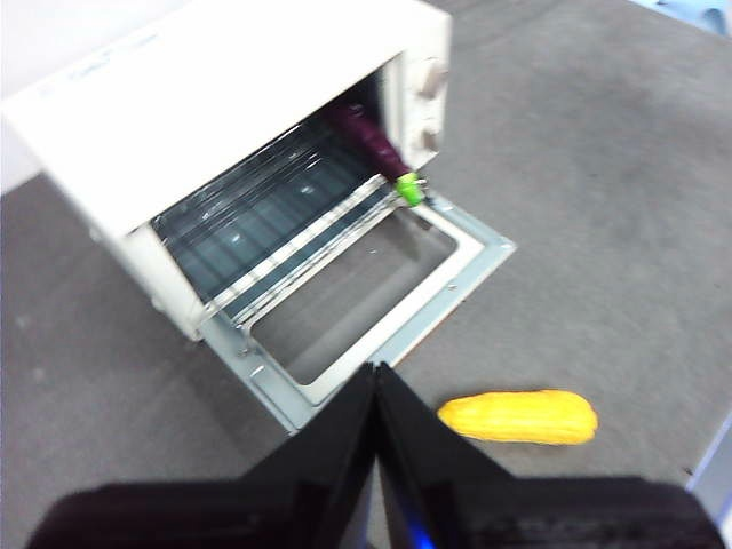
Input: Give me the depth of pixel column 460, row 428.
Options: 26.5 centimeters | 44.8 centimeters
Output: 44.8 centimeters
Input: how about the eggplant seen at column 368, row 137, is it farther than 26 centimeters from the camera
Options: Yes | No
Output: Yes
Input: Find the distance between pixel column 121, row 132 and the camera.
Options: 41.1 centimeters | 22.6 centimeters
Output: 41.1 centimeters
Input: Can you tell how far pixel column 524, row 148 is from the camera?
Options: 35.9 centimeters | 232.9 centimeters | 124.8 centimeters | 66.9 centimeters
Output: 66.9 centimeters
